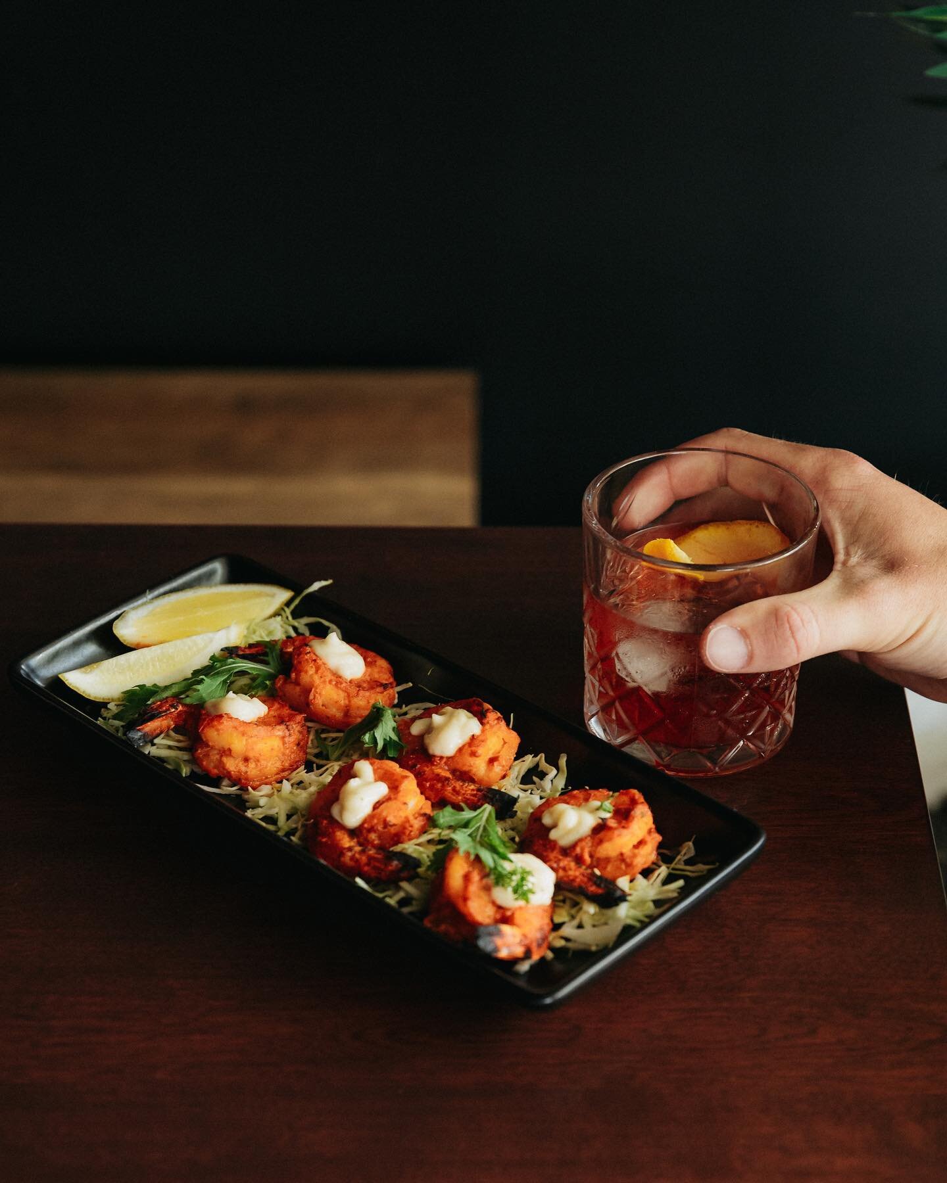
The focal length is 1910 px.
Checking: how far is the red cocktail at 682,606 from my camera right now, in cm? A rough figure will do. 68 cm
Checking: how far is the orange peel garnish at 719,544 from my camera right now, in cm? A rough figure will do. 73 cm
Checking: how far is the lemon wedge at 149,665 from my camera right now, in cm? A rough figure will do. 74 cm
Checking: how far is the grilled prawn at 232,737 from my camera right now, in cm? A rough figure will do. 68 cm
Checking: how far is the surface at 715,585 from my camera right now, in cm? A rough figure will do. 67 cm
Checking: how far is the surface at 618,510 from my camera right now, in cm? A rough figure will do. 74 cm
